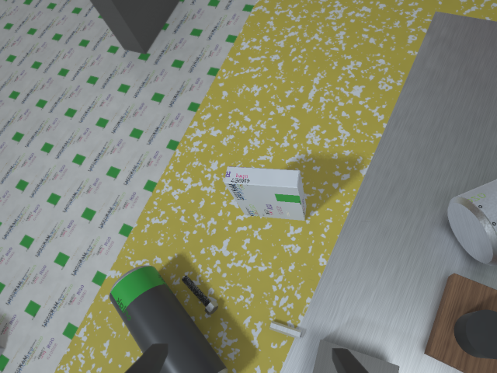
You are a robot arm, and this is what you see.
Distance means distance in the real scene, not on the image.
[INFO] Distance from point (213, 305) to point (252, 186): 132 mm
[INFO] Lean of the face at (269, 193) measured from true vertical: 0 degrees
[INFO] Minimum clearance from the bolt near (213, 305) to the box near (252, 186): 90 mm
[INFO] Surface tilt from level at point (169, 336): 19 degrees
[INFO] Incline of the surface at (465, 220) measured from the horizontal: 90 degrees
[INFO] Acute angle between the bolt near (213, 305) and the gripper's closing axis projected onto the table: 43 degrees
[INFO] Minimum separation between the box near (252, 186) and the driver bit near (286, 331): 106 mm
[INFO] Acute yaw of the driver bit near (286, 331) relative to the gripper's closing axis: 17 degrees
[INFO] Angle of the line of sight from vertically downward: 26 degrees
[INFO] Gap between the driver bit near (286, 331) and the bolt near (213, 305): 56 mm
